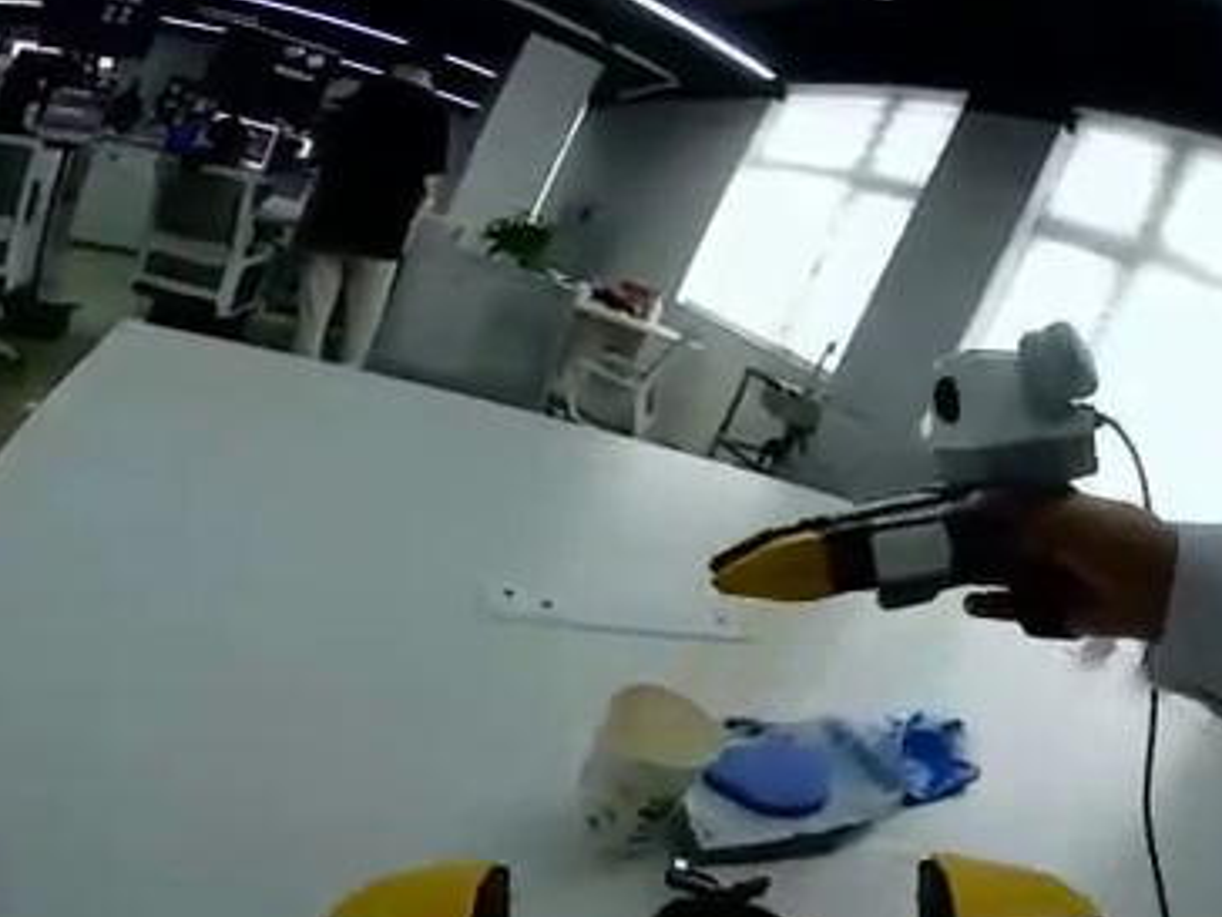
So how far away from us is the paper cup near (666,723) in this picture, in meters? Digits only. 0.385
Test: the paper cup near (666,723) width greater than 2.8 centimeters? yes
